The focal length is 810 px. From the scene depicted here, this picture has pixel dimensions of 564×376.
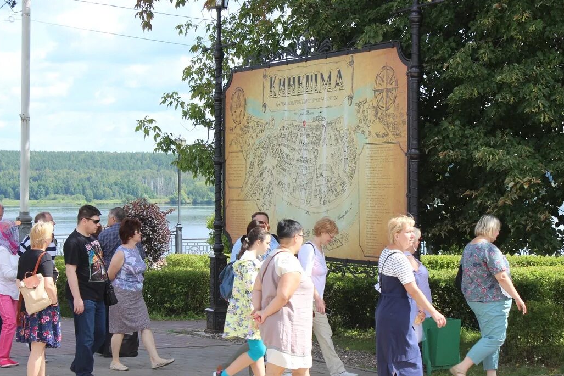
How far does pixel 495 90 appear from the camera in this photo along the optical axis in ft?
28.4

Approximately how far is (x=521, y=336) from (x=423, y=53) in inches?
134

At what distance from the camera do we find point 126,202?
22.1m

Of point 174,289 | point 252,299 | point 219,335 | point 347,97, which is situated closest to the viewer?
point 252,299

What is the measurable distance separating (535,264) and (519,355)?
9179mm

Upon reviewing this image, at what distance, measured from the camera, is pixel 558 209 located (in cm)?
914

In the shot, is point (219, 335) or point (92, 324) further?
point (219, 335)

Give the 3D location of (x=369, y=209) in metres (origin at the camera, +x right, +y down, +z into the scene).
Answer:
(1.05, 0.26, 9.75)

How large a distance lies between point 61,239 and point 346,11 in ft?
77.1

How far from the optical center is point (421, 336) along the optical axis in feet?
27.2

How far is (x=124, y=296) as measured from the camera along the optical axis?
879cm

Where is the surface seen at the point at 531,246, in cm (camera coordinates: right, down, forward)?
(273, 64, 886)

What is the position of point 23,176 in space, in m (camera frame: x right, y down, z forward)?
(-5.40, -0.24, 17.11)

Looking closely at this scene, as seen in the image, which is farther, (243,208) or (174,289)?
(174,289)

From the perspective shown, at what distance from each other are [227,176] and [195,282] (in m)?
3.14

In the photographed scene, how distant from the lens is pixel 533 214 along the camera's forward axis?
8.70 m

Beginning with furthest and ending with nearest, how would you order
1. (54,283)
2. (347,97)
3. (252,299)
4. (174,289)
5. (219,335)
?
(174,289)
(219,335)
(347,97)
(54,283)
(252,299)

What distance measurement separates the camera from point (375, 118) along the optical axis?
9694 millimetres

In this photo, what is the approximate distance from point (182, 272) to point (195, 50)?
481 cm

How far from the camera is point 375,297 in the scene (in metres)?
12.2

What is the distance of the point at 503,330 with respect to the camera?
25.6 feet

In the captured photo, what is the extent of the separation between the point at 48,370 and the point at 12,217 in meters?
75.2

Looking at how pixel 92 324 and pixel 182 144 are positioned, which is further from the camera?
pixel 182 144
